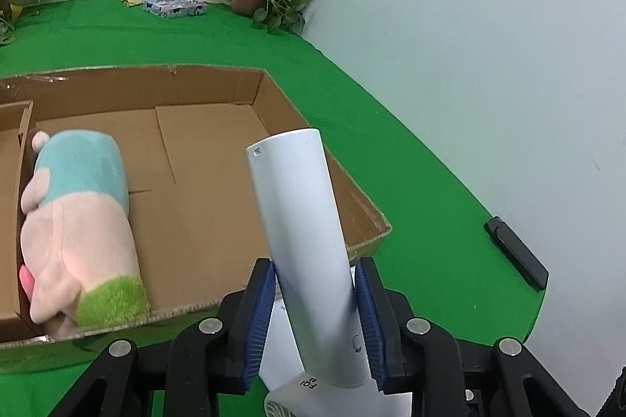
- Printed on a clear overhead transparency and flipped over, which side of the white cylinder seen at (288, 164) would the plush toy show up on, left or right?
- right
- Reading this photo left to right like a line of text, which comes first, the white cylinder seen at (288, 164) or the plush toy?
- the plush toy
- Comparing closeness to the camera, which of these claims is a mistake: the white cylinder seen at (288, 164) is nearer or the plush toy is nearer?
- the plush toy is nearer
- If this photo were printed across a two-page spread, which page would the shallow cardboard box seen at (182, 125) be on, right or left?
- left
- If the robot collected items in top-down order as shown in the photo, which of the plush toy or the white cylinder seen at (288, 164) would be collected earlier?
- the white cylinder
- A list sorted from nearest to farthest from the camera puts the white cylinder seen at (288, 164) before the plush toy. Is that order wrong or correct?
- correct
